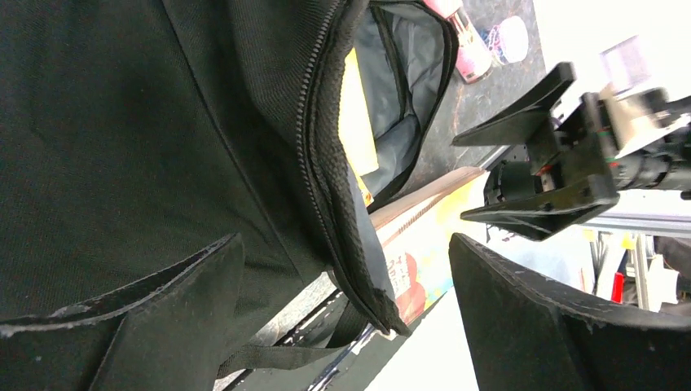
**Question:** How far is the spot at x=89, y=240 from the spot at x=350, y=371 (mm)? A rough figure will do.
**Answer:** 282

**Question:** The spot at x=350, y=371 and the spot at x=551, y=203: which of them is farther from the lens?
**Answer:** spot at x=350, y=371

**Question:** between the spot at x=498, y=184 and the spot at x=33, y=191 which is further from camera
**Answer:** spot at x=498, y=184

